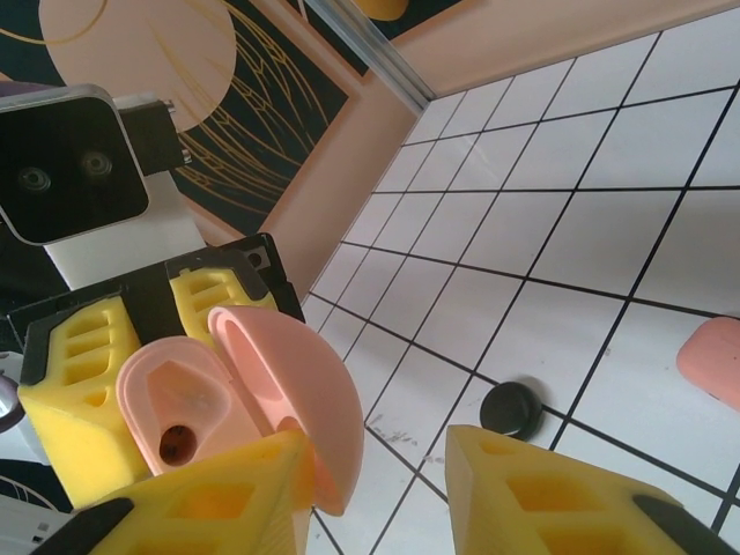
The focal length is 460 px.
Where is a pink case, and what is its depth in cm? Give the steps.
Location: (193, 404)
Edge pixels: (121, 371), (362, 425)
Apparent size = sqrt((362 - 121)^2 + (425 - 371)^2) = 247 px
True size: about 5.0 cm
Depth = focal length * true size / apparent size = 460 * 5.0 / 247 = 9.3 cm
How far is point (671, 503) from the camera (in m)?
0.061
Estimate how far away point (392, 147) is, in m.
0.863
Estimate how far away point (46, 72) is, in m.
0.606
